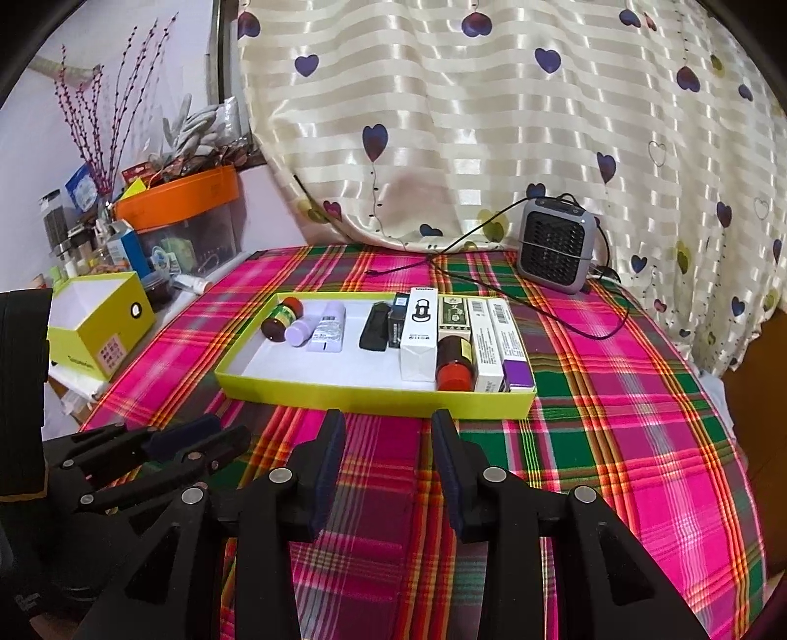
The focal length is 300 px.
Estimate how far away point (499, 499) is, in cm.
6.7
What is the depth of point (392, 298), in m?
0.345
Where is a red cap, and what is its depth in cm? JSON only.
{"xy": [292, 305], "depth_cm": 34.3}
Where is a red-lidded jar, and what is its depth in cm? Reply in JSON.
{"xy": [454, 367], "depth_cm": 24.3}
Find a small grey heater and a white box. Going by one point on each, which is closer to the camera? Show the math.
Small grey heater: at (556, 251), depth ≈ 38.2 cm
White box: at (421, 340), depth ≈ 25.0 cm
Depths: 25.0 < 38.2
Closer to the camera: white box
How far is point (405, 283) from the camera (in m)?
0.438
